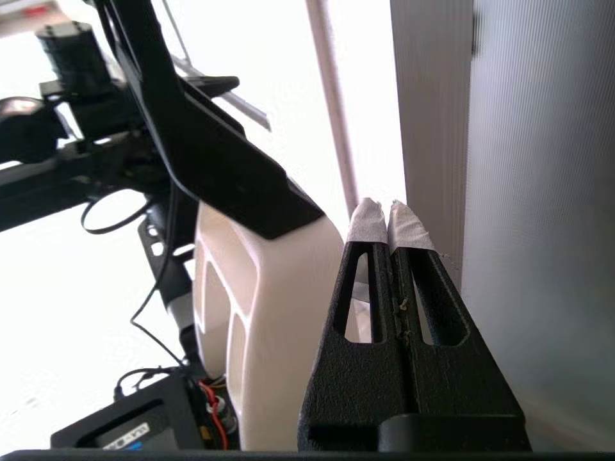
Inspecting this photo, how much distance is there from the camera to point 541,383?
51.0 cm

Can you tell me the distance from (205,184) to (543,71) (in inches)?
10.61

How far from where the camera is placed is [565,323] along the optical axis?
0.419m

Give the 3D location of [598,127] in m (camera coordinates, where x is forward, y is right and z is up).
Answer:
(0.292, 0.222, 0.079)

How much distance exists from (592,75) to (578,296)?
22.2 cm

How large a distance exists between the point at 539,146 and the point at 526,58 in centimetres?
7.6

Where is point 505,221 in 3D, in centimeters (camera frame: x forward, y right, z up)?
(42.4, 21.2, 0.9)

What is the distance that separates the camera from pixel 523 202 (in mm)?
390

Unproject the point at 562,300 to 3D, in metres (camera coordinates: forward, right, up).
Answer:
(0.409, 0.268, -0.074)

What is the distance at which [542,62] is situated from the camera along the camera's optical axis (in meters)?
0.303

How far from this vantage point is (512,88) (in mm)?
337

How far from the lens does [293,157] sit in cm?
135.2

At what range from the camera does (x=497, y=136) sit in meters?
0.376

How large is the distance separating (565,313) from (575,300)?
1.03 inches

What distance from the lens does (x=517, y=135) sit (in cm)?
35.7

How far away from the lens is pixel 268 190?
252 millimetres
